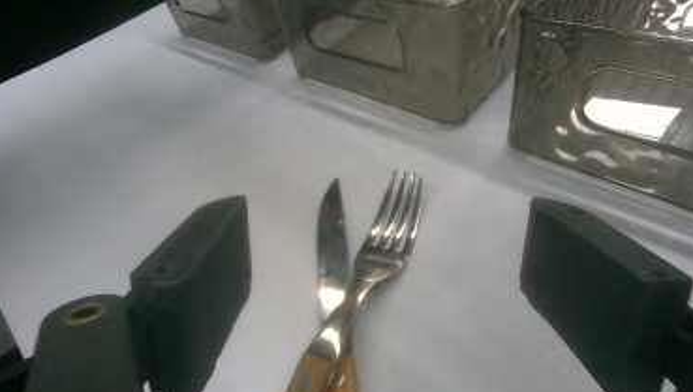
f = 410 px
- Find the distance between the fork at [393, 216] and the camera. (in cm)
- 21.3 cm
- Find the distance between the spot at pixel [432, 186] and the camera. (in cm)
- 22.2 cm
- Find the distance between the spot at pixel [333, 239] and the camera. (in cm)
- 20.7 cm
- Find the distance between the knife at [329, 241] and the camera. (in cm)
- 20.7 cm
